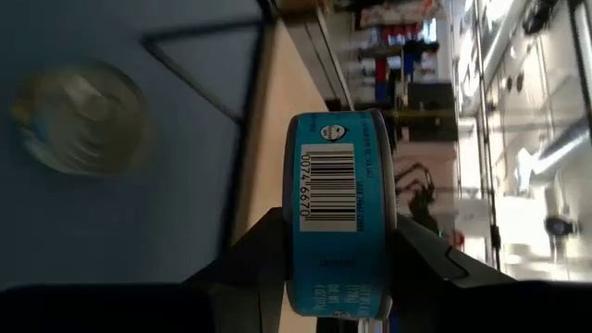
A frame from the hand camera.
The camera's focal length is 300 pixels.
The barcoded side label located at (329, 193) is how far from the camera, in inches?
3.6 inches

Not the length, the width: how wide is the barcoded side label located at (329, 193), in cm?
1.7 centimeters

